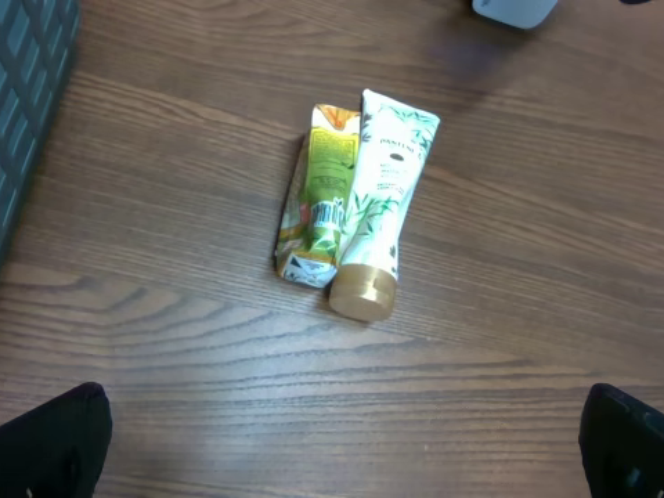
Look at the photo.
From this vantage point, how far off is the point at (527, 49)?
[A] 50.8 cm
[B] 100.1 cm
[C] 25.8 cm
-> A
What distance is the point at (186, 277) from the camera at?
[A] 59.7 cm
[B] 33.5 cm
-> B
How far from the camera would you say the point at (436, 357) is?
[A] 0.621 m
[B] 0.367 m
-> B
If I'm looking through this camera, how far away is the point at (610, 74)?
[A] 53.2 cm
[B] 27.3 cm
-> A
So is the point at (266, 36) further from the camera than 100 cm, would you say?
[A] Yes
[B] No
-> B
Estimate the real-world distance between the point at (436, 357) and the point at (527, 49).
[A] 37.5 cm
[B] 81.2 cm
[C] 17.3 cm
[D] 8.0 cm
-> A
